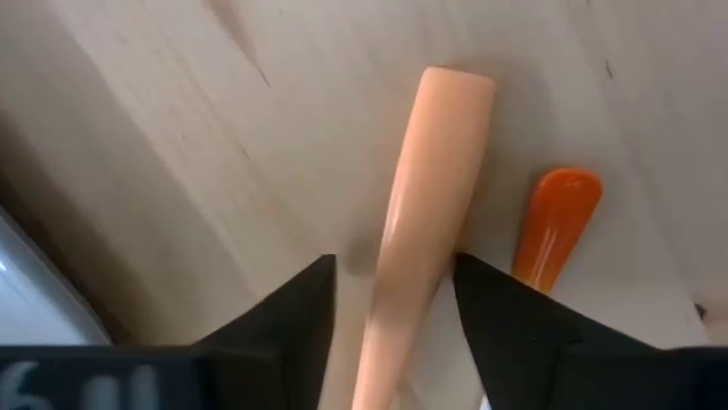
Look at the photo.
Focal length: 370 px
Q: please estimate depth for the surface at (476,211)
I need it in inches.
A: 4 in
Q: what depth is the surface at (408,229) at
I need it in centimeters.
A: 9 cm
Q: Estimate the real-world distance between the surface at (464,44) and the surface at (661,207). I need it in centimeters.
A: 7 cm
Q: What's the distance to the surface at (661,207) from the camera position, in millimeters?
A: 100 mm
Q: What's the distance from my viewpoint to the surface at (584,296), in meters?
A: 0.11 m
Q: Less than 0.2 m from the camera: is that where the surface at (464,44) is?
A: yes
